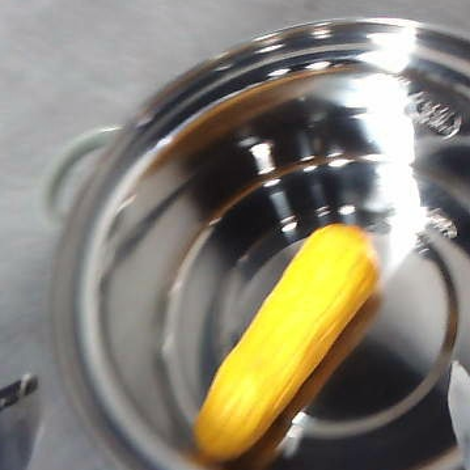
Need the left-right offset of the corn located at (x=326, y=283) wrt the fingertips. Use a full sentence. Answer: The arm's lateral step to align the jaws with the corn located at (x=326, y=283) is 1.4 in to the right.
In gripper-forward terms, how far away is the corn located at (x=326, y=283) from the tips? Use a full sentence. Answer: The forward distance from the fingertips along the gripper's axis to the corn located at (x=326, y=283) is 5.8 in.
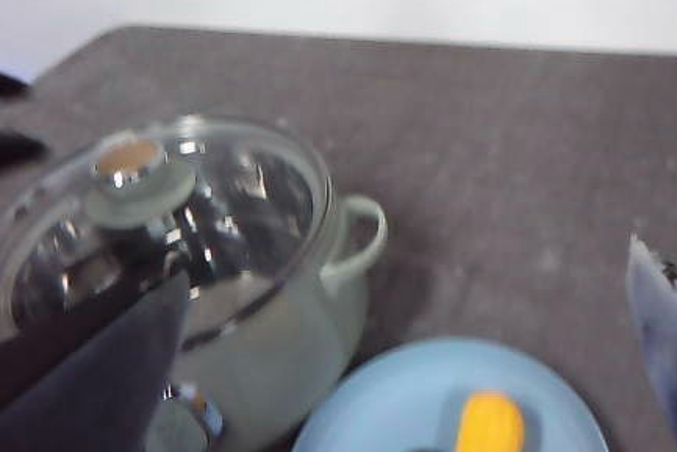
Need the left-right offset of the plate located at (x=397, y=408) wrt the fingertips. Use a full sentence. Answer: The arm's lateral step to align the jaws with the plate located at (x=397, y=408) is 0.4 in to the left.
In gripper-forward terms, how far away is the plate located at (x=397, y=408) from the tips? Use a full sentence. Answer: The forward distance from the fingertips along the gripper's axis to the plate located at (x=397, y=408) is 10.4 in.
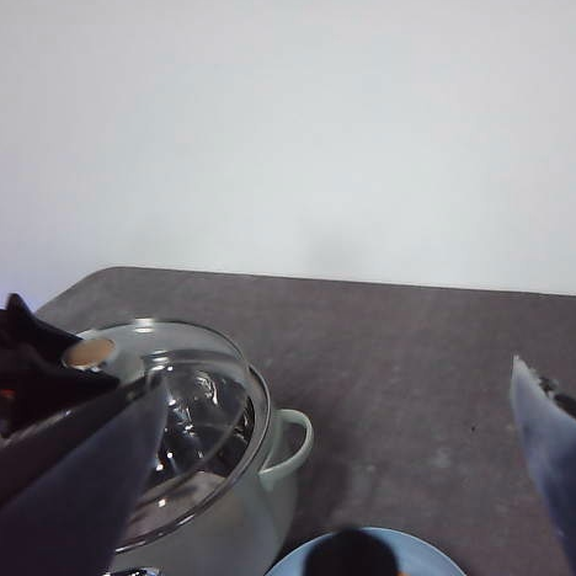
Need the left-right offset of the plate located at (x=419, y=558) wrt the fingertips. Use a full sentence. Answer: The arm's lateral step to align the jaws with the plate located at (x=419, y=558) is 2.5 in to the right.
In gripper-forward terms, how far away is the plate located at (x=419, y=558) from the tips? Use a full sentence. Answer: The forward distance from the fingertips along the gripper's axis to the plate located at (x=419, y=558) is 9.1 in.
